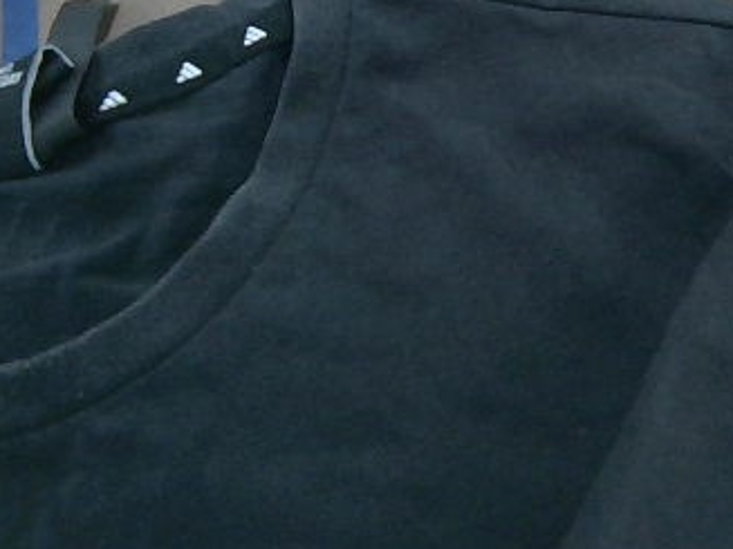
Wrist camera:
- Which one is more distant from the lens: the spot at pixel <81, 68> or the spot at pixel <662, 456>? Reply in plain English.
- the spot at pixel <81, 68>
- Depth of the spot at pixel <395, 5> from the viewer? (in mm) Reply in plain English.
- 275mm from the camera.
- Could you work out the distance between the spot at pixel <507, 245> and the spot at pixel <704, 397>? (in mm) Reply in plain English.
- About 58mm.
- The spot at pixel <704, 397> — depth? (in mm) Reply in plain English.
- The spot at pixel <704, 397> sits about 222mm away.
